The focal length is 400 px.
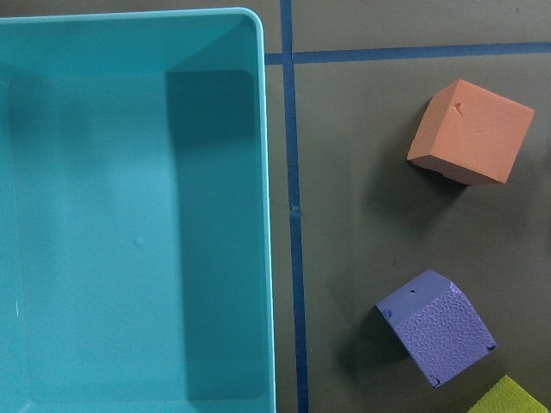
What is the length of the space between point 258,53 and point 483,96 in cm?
17.3

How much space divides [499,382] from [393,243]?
0.542 feet

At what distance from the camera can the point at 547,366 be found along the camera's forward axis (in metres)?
0.370

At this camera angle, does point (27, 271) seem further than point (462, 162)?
Yes

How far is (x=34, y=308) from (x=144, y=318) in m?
0.101

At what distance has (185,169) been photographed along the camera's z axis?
0.358 m

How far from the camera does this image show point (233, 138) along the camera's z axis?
357mm

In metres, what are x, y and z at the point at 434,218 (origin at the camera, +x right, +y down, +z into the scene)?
(0.143, 0.008, 0.362)

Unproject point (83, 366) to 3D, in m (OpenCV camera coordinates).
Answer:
(-0.177, 0.145, 0.368)

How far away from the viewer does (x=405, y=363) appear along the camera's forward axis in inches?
14.54

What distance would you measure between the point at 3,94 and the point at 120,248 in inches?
6.64

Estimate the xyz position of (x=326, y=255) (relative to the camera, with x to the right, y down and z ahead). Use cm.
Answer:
(4.6, 4.3, 36.4)

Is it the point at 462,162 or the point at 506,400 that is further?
the point at 506,400

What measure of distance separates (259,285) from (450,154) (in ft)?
0.636

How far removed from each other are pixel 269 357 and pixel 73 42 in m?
0.262

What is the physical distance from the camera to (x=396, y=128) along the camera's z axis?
14.07 inches

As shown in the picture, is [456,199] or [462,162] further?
[456,199]

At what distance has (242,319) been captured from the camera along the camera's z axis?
1.201 ft

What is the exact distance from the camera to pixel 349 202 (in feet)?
1.185

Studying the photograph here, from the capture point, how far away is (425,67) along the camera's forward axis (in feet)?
1.163

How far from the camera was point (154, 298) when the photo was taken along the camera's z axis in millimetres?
364
